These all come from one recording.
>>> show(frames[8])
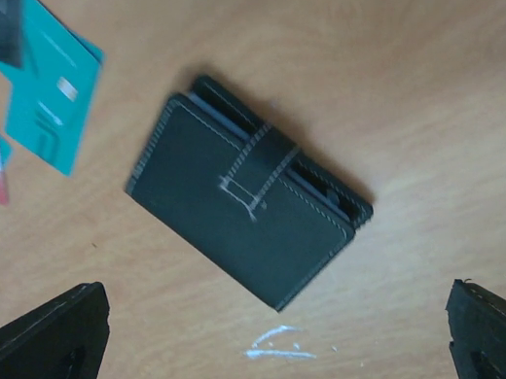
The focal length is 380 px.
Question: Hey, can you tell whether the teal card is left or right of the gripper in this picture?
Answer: Left

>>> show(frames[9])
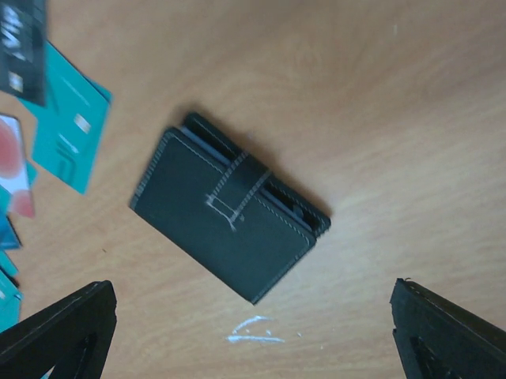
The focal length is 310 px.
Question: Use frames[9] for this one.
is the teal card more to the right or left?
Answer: Left

